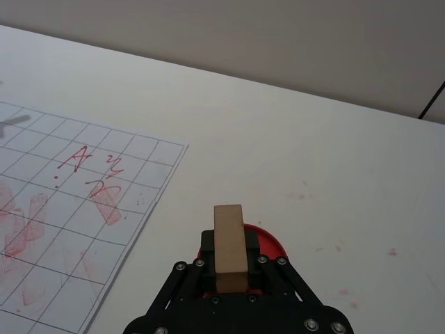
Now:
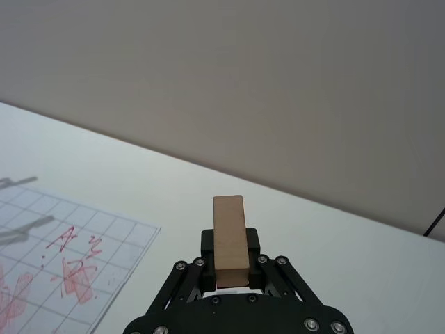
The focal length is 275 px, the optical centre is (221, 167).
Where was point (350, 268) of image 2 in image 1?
[348, 146]
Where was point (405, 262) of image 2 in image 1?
[400, 139]
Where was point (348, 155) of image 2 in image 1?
[346, 31]
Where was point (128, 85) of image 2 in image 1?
out of view
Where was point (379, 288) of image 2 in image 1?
[377, 161]
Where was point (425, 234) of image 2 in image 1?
[420, 116]
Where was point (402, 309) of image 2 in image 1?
[399, 176]
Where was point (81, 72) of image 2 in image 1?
out of view
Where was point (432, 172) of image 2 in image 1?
[434, 39]
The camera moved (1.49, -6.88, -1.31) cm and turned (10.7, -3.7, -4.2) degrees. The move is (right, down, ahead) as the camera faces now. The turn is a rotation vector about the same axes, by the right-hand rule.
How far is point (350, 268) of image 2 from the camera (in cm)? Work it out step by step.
Match in image 1: (348, 146)
Lens distortion: small
Corrected for the turn = (348, 146) rotated by (-10.7, 3.7, 4.2) degrees = (371, 208)
Disparity in y = 208 - 268 = -60 px
Pixels from centre = 208 - 167 = 41 px
Depth = (focal length * move down - pixels from centre * move ahead) / disparity = (275 * (-6.88) - 41 * (-1.31)) / (-60) = (-1892 - (-53.71)) / (-60) = -1838.29 / (-60) = 30.6 cm
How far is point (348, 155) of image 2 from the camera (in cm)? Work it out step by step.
Match in image 1: (346, 31)
Lens distortion: small
Corrected for the turn = (346, 31) rotated by (-10.7, 3.7, 4.2) degrees = (366, 96)
Disparity in y = 96 - 155 = -59 px
Pixels from centre = 96 - 167 = -71 px
Depth = (focal length * move down - pixels from centre * move ahead) / disparity = (275 * (-6.88) - (-71) * (-1.31)) / (-59) = (-1892 - 93.01) / (-59) = -1985.01 / (-59) = 33.6 cm
